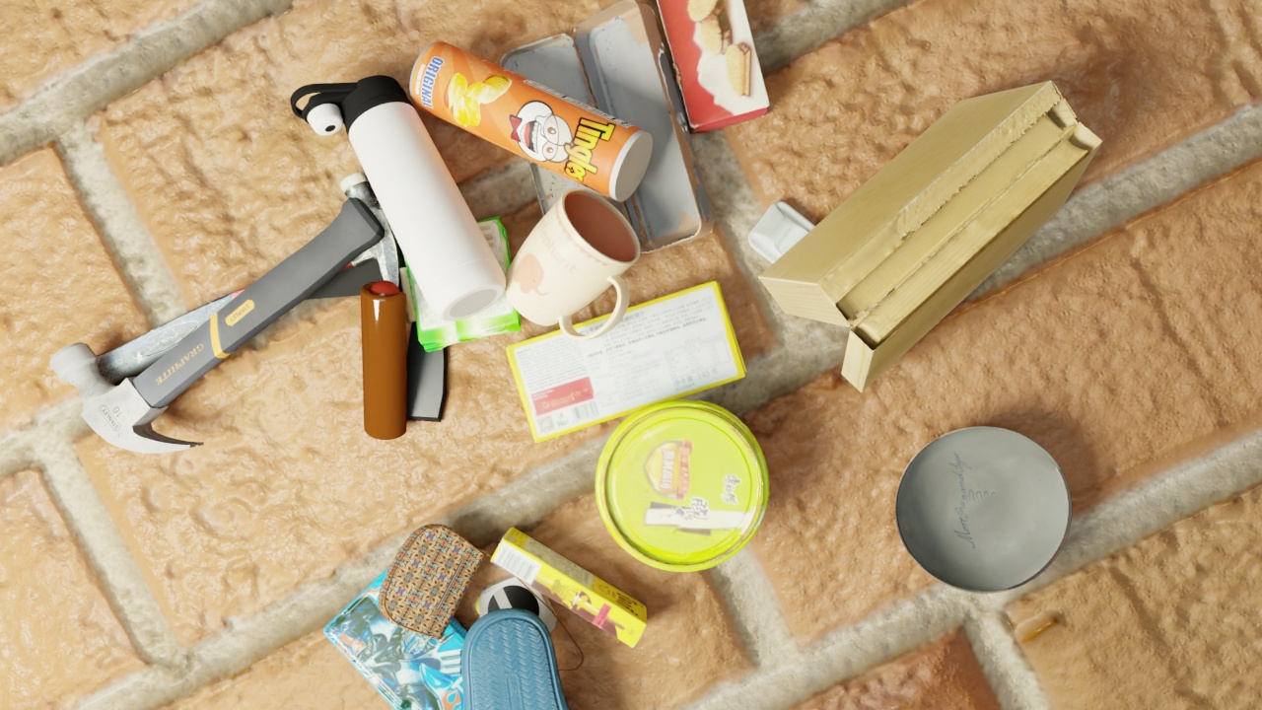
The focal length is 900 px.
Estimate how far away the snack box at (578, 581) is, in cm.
82.1
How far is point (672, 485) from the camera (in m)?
0.746
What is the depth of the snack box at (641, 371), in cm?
82.0
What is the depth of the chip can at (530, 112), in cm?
77.9
